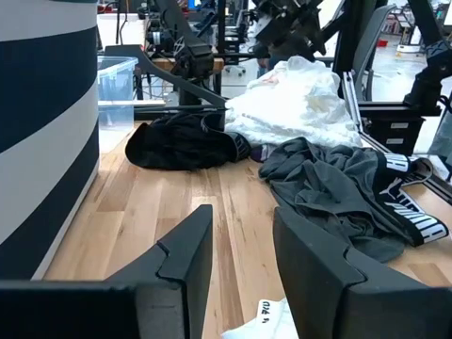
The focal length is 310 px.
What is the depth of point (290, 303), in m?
0.088
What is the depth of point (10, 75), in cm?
20.7
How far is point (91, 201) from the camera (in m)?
0.425
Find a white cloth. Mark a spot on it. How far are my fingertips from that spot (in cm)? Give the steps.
Where the fingertips would meet: at (245, 225), depth: about 11.0 cm
White cloth: at (288, 107), depth: about 59.5 cm
Forward = object depth - fingertip depth = 59.5 - 11.0 = 48.5 cm
Right of the fingertips: about 12.9 cm
Down from the fingertips: about -14.5 cm
Straight-line distance = sqrt(forward^2 + right^2 + down^2) = sqrt(48.5^2 + 12.9^2 + (-14.5)^2) = 52.2 cm
